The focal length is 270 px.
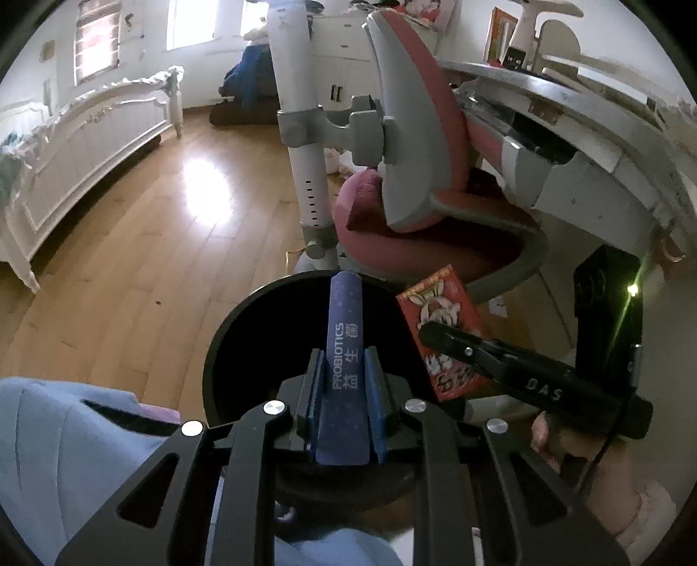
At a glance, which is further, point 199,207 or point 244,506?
point 199,207

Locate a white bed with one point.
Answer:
(87, 144)

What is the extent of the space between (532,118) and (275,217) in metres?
1.073

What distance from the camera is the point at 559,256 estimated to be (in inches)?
21.57

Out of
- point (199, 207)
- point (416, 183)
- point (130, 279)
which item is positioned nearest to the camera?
point (416, 183)

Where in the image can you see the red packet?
(440, 304)

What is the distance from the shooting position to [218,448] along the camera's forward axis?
0.210 feet

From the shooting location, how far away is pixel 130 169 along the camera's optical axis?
135.2 centimetres

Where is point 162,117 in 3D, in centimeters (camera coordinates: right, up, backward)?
(-146.7, 140.5, -145.8)

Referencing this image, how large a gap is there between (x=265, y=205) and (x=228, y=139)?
3.607 ft

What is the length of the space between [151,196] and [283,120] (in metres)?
1.229

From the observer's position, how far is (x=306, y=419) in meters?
0.078

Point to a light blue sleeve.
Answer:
(65, 456)

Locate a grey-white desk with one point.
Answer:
(587, 130)

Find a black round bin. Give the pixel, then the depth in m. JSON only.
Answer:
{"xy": [227, 348], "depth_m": 0.263}

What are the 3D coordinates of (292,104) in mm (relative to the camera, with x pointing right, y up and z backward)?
(-95, 352, -412)

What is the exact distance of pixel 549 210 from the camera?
20.9cm

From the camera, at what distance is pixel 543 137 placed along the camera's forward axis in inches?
7.46

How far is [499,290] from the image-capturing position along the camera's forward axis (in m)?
0.418

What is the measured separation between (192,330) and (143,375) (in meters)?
0.221

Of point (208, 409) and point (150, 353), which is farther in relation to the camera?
point (150, 353)

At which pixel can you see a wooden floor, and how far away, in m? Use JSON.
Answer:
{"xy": [144, 261], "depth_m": 0.866}

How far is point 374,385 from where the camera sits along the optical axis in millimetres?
96
